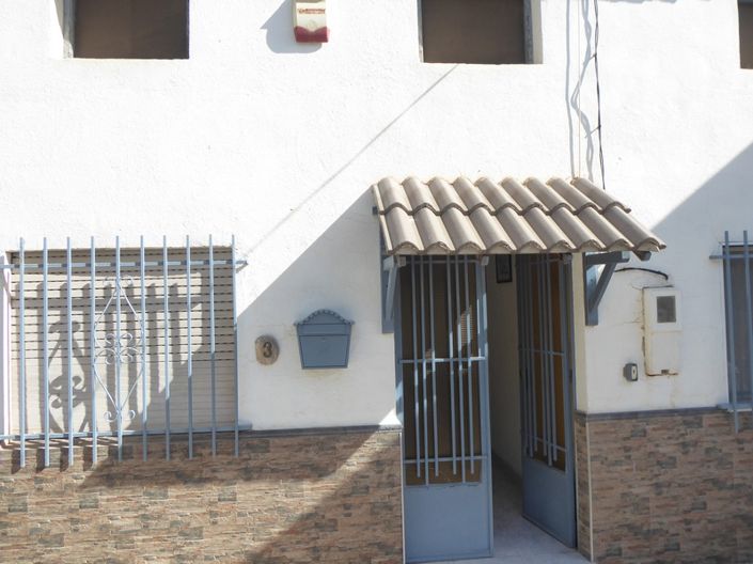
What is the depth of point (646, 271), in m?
3.487
